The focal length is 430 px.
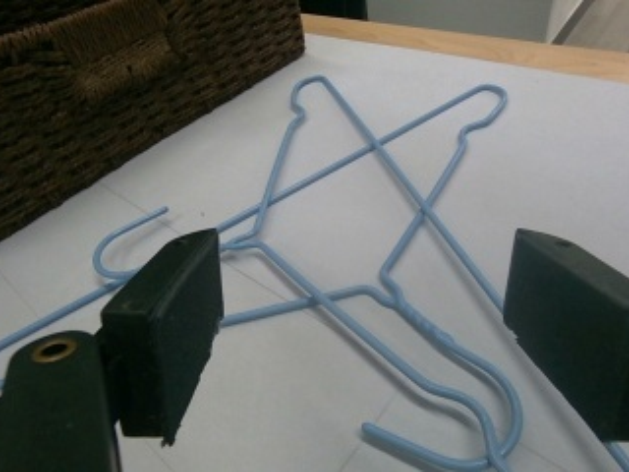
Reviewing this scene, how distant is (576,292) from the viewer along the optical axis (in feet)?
0.25

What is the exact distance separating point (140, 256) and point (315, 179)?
12.6 cm

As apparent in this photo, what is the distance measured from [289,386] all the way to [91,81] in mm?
261

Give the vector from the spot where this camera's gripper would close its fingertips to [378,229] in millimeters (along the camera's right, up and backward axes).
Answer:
(27, 10, -145)

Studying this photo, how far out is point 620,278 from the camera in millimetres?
74

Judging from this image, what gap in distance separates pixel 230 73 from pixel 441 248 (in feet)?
0.88

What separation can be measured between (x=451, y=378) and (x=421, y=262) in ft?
0.22

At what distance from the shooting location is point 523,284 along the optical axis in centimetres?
9.1

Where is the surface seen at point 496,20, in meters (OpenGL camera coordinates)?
(0.658, 0.778, -1.516)

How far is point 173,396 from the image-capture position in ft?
0.24

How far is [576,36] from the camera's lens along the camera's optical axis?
163.4cm

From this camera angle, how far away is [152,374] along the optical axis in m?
0.07

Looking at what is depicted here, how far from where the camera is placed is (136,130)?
35.5 centimetres

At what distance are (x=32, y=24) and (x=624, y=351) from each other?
60.5 centimetres

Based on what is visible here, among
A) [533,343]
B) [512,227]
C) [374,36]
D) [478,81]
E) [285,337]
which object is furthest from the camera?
[374,36]

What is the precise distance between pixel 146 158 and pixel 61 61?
91 millimetres

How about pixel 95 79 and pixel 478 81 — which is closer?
pixel 95 79

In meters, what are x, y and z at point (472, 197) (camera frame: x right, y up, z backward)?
(0.098, 0.024, -0.262)

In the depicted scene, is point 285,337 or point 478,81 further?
point 478,81

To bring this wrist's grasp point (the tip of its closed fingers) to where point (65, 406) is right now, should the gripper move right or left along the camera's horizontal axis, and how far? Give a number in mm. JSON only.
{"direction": "left", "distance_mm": 43}

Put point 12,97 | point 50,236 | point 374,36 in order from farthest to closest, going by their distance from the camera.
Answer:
point 374,36
point 50,236
point 12,97

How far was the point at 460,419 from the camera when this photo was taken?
6.78 inches

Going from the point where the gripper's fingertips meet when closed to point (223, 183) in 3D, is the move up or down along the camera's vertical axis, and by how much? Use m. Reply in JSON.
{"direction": "up", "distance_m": 0.045}

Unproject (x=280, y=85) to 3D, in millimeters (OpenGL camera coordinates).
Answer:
(-33, 145, -412)

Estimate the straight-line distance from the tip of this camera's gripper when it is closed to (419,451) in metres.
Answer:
0.10

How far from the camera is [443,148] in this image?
0.30 meters

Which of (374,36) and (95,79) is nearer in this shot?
(95,79)
